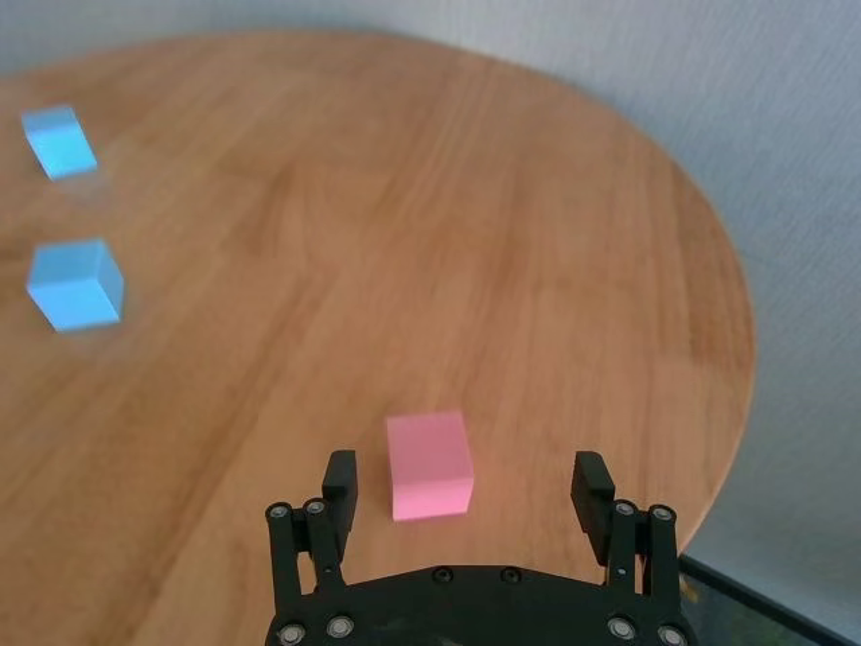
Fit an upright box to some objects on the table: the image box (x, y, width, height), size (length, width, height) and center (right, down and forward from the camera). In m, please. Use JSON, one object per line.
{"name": "pink cube", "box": [386, 412, 88, 109], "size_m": [0.031, 0.029, 0.030], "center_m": [-0.001, 0.059, 0.210]}

